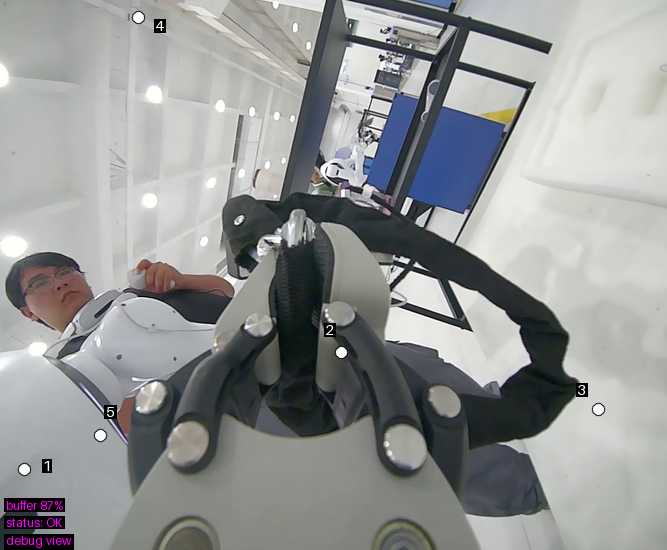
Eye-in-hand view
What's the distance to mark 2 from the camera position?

8.4 centimetres

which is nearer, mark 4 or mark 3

mark 3

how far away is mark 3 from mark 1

46.6 centimetres

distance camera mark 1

17.8 centimetres

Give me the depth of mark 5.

24.0 centimetres

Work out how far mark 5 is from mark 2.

28.6 centimetres

